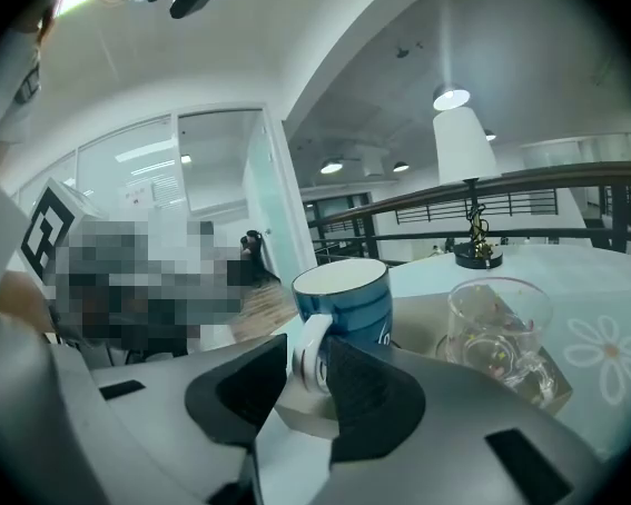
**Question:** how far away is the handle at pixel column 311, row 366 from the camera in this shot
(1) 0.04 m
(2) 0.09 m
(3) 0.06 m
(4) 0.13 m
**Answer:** 2

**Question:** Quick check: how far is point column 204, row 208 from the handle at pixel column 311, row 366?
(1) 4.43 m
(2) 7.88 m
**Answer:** 1

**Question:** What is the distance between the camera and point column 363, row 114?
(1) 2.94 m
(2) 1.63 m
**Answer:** 1

